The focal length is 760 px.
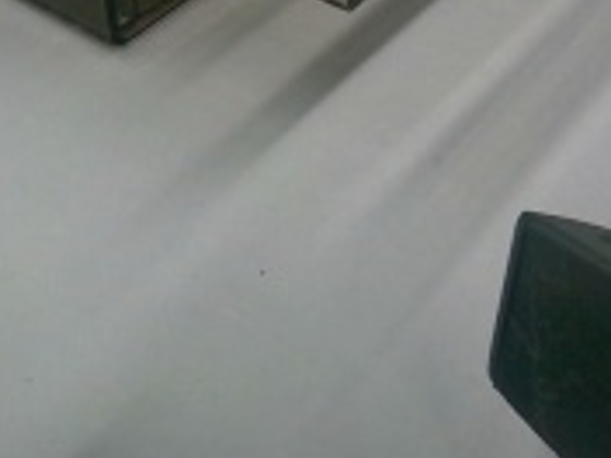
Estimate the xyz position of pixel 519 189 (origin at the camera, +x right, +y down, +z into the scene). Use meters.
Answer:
(0.040, -0.008, 0.160)

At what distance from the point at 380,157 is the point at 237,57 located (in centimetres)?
4.5

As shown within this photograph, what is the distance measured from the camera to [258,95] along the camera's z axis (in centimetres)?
17.5

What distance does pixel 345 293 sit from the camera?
14.1cm

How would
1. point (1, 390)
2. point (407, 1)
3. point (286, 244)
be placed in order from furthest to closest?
1. point (407, 1)
2. point (286, 244)
3. point (1, 390)

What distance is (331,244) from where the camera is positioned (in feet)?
0.48

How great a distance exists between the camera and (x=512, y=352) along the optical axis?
0.10m

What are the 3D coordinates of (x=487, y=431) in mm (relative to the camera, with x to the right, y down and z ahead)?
(28, 32, 125)

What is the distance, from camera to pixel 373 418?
12.5cm

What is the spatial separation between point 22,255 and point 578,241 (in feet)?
0.32

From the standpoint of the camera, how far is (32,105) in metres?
0.17

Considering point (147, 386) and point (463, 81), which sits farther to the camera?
point (463, 81)

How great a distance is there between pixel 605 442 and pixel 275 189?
0.09 metres

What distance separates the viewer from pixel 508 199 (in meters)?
0.16

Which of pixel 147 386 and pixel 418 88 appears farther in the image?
pixel 418 88

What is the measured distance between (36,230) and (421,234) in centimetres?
7.5

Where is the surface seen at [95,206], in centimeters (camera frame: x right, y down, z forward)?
(-4.3, -0.5, 15.0)

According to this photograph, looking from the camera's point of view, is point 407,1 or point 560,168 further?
point 407,1

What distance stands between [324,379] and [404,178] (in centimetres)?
5.0

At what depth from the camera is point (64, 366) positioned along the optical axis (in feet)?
0.41

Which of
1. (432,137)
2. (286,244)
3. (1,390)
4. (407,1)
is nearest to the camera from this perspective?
(1,390)

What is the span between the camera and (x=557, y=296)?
0.09 m
